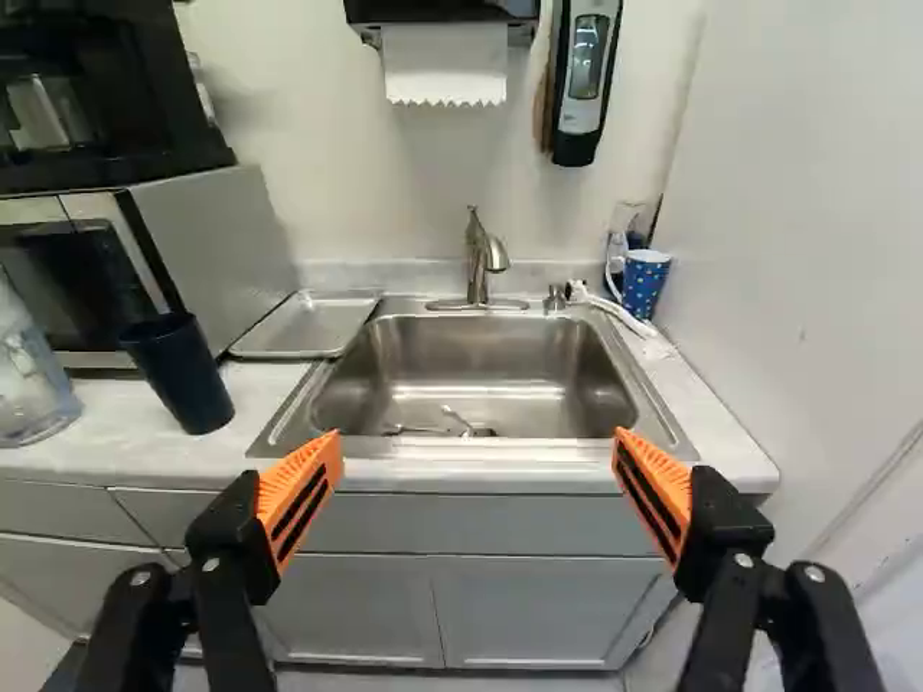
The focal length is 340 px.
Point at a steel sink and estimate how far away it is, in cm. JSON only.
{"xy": [492, 384], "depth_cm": 90.2}
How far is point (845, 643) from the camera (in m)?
0.08
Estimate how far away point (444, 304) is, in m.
0.87
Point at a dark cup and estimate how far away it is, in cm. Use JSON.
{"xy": [179, 378], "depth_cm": 45.6}
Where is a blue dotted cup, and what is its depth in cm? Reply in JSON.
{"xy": [646, 284], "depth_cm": 74.3}
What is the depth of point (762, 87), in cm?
47.1
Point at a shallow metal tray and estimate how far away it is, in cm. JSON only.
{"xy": [305, 325], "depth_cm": 79.6}
